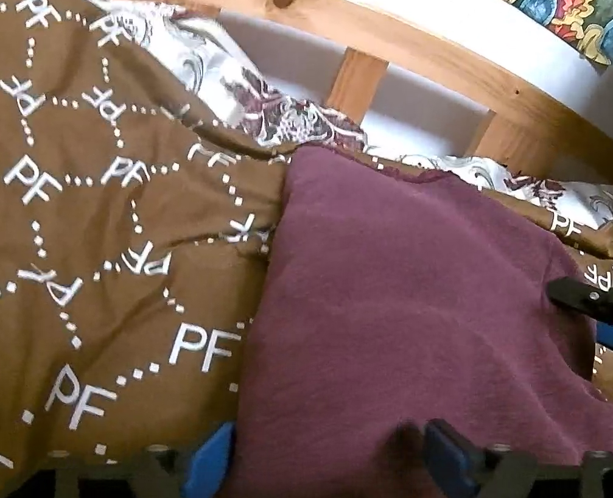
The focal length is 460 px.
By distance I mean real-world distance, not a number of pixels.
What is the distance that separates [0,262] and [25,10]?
20.0 centimetres

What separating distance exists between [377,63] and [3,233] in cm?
39.4

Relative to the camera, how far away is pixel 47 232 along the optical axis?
0.746ft

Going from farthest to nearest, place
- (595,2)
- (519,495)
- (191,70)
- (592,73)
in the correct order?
(592,73) → (595,2) → (191,70) → (519,495)

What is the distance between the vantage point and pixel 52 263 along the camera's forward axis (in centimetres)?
21.6

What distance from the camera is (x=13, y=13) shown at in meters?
0.24

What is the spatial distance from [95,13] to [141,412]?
12.20 inches

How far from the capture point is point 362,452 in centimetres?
13.3

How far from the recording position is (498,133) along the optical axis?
503 mm

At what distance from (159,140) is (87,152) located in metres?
0.06

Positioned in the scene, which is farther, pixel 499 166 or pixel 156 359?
pixel 499 166

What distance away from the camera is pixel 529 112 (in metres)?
0.49

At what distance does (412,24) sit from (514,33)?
16.4 cm

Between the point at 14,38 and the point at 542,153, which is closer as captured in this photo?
the point at 14,38

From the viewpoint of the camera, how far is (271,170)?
0.33 meters

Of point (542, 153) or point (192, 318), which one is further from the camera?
point (542, 153)

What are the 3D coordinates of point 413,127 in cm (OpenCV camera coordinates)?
(12.6, -14.9, 52.1)

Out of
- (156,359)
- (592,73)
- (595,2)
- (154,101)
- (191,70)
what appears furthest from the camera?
(592,73)

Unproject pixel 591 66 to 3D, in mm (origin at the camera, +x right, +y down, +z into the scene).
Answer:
(395, -278, 513)

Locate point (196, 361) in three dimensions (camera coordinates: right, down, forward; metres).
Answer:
(-0.055, 0.055, 0.215)

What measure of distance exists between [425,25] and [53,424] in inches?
21.14

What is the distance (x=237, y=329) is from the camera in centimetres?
23.9

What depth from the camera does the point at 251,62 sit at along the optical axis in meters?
0.45
